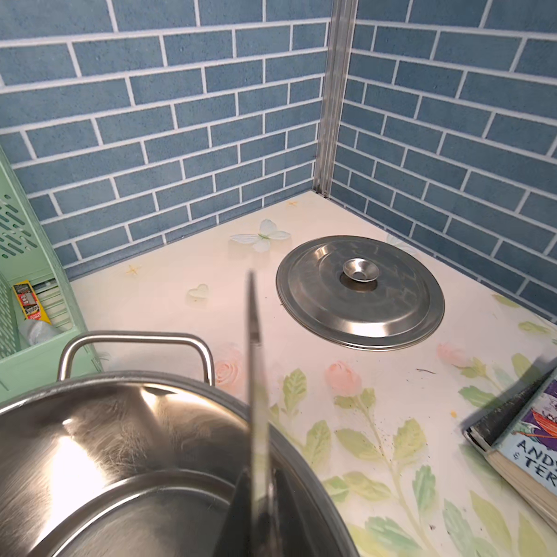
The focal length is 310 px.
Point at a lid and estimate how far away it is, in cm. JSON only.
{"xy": [357, 291], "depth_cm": 47.3}
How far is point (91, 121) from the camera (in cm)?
45.0
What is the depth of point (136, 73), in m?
0.452
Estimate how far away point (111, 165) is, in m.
0.495
